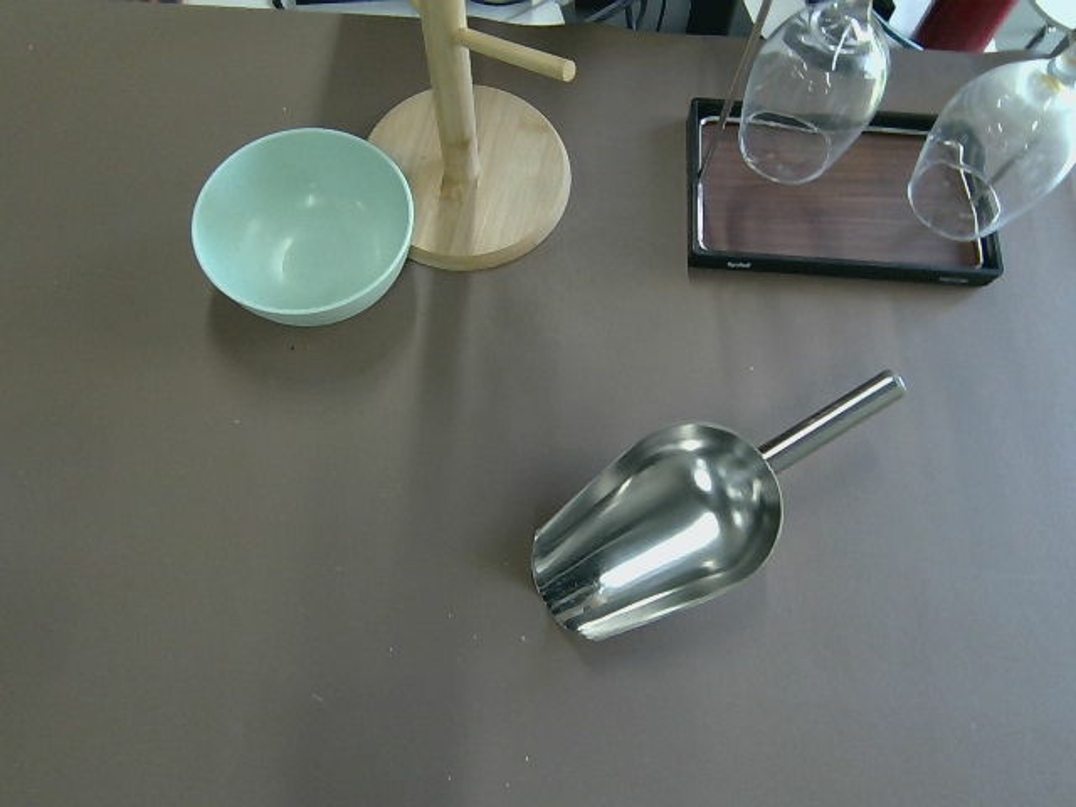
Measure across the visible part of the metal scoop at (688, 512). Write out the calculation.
Real span ~ 24.3 cm
Endpoints: (543, 599), (902, 384)
Apparent span = sqrt((902 - 543)**2 + (599 - 384)**2) = 418 px
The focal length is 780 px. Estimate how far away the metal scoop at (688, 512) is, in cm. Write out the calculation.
Distance = focal length * real span / apparent span = 780 * 24.3 / 418 = 45.3 cm
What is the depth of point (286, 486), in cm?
47.6
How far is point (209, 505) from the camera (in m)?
0.470
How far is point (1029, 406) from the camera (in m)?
0.508
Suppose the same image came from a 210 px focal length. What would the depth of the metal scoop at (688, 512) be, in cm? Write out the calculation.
Distance = focal length * real span / apparent span = 210 * 24.3 / 418 = 12.2 cm
